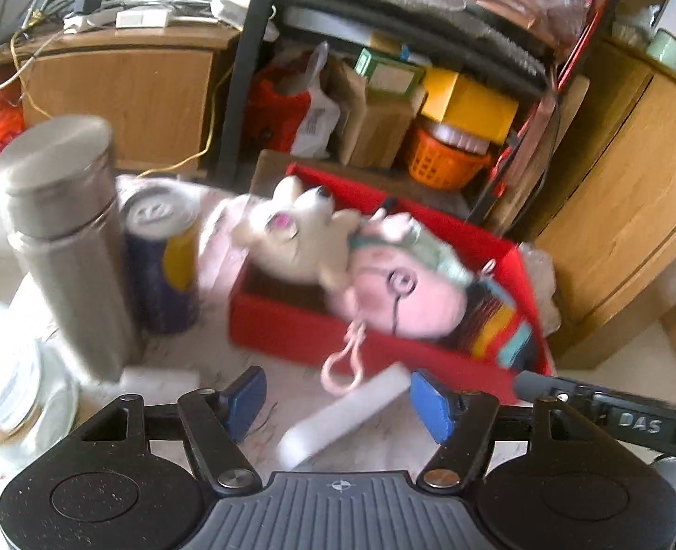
Q: Please give distance of point (212, 453) from point (105, 103). I need it in inches. Format: JSON
A: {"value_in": 26.1}
Q: which of point (145, 180) and point (201, 96) does the camera see from farther away
Format: JSON
A: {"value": "point (201, 96)"}
Q: How far does point (296, 301) lie from the point of view of this shot, in inches? Format: JSON
A: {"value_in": 10.0}
Q: Is point (143, 301) more in the foreground than point (181, 52)? Format: JSON
A: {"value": true}
Q: How far from the camera would you say point (212, 453) is, in inches? Format: JSON
A: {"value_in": 2.6}
Q: Tell me how far it is between point (143, 301) and point (181, 52). I need it in inches. Format: JSON
A: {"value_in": 17.9}
